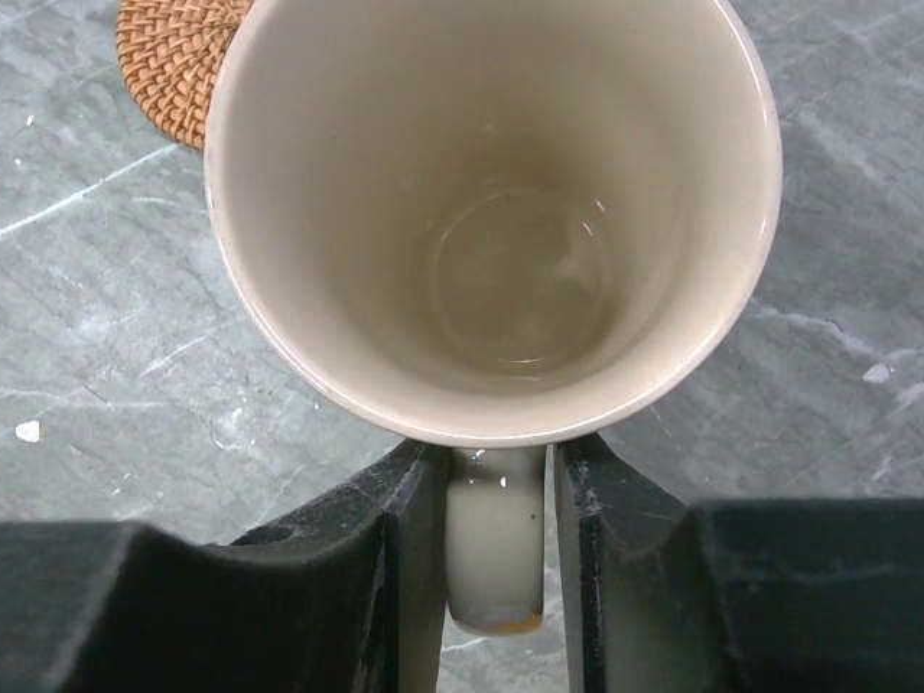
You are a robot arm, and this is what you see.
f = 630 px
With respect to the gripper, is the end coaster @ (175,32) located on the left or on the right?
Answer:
Confirmed: left.
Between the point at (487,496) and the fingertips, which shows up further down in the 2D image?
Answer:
In the 2D image, the point at (487,496) appears further down.
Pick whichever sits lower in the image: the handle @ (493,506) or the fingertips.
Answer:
In the image, the handle @ (493,506) appears lower than the fingertips.
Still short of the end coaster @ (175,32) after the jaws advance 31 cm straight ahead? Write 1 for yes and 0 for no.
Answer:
0
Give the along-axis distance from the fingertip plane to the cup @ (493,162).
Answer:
About 9 cm, forward only.
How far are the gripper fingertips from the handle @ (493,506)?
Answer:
3 cm.
